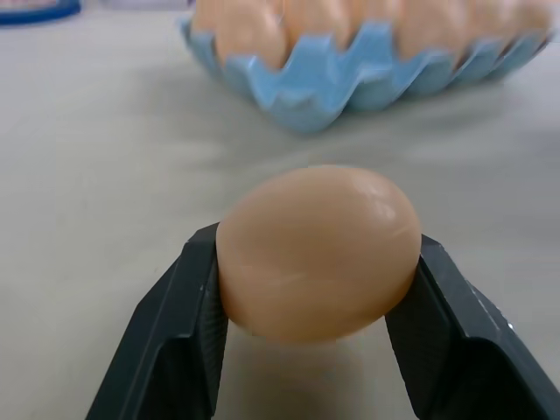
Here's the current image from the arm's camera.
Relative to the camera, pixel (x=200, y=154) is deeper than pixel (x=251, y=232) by 8.0 centimeters.
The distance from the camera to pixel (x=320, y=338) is 6.7 centimeters.
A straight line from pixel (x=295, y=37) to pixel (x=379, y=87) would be 5.1 centimeters long.
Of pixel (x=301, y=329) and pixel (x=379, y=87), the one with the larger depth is pixel (x=379, y=87).
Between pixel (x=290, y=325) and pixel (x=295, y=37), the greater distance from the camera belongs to pixel (x=295, y=37).
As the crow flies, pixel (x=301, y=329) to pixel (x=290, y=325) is 0.2 centimeters.
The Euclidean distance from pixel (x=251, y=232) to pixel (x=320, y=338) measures 2.5 centimeters.
